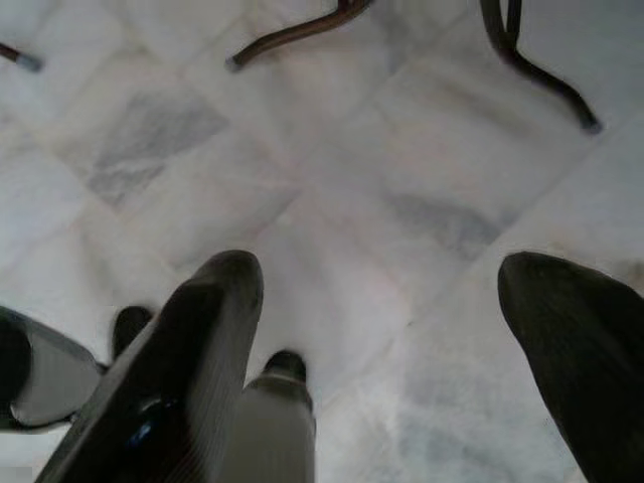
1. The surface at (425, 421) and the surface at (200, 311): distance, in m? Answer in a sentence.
The direct distance between the surface at (425, 421) and the surface at (200, 311) works out to 0.633 meters.
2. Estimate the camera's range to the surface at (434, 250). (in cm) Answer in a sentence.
Looking through the camera, the surface at (434, 250) is about 66.1 centimeters away.
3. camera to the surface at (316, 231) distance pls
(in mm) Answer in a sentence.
The range from the camera to the surface at (316, 231) is 669 millimeters.
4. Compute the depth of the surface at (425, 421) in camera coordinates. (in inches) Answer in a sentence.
Seen from the camera, the surface at (425, 421) lies at a depth of 24.2 inches.
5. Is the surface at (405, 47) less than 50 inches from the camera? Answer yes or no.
yes
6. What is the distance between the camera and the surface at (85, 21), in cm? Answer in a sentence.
The estimated depth of the surface at (85, 21) from the camera is 79.7 centimeters.
